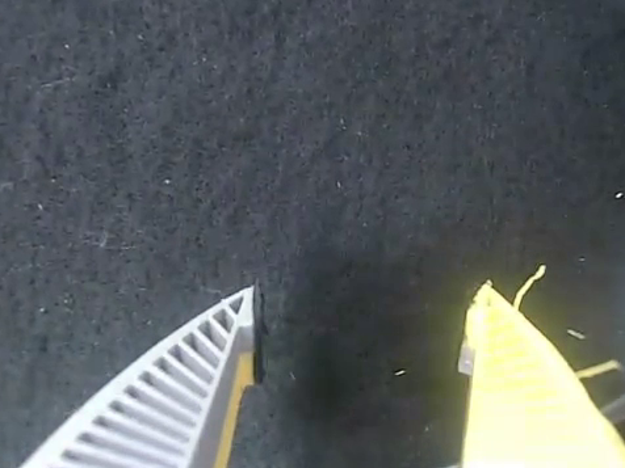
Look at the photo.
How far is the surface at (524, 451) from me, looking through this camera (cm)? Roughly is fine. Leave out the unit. 8
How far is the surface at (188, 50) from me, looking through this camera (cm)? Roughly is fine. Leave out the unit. 15
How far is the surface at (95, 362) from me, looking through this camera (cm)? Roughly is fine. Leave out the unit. 15
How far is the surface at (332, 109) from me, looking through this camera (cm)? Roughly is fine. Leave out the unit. 15
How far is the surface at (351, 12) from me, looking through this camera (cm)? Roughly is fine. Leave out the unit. 15
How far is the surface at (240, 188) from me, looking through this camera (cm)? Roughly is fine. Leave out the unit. 15
